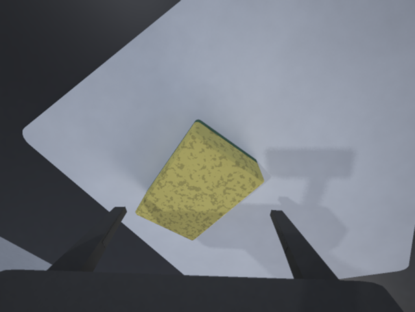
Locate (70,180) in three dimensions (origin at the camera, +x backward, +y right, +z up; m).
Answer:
(-0.179, -0.158, -0.029)

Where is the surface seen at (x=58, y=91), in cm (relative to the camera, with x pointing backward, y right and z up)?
(-12.8, -12.3, 5.3)

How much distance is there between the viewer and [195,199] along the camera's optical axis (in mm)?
134

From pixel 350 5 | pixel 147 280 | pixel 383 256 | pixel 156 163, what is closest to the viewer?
pixel 147 280

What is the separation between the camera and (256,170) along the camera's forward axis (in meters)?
0.124

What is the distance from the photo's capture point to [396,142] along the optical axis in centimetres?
12.9

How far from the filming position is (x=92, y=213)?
20.6 centimetres

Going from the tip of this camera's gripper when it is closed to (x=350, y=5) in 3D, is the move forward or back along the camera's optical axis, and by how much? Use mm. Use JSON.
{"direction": "back", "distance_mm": 26}

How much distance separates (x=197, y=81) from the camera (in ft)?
0.379

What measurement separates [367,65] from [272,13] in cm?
7.4

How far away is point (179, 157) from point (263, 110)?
7.5cm

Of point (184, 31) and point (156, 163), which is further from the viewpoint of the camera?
point (156, 163)

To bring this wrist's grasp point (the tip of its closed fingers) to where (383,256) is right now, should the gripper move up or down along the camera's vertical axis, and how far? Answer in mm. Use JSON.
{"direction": "down", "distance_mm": 95}

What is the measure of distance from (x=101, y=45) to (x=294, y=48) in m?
0.133

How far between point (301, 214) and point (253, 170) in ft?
0.363

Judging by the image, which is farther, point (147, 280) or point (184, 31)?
point (184, 31)

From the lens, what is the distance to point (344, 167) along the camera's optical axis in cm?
14.4

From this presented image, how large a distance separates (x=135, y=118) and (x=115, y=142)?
3.6cm

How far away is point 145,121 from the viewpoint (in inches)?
5.27

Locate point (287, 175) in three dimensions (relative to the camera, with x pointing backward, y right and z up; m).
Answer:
(-0.153, 0.079, -0.019)

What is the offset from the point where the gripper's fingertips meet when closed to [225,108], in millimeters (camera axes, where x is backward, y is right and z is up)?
(-9, 22, 79)

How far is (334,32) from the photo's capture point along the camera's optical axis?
9.6 centimetres

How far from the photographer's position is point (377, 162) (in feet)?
0.457

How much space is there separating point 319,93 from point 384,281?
1.124 ft

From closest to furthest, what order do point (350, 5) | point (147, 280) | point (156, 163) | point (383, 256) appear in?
point (147, 280) < point (350, 5) < point (156, 163) < point (383, 256)

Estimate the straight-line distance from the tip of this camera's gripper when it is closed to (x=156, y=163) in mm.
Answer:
68

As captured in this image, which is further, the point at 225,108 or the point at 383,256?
the point at 383,256
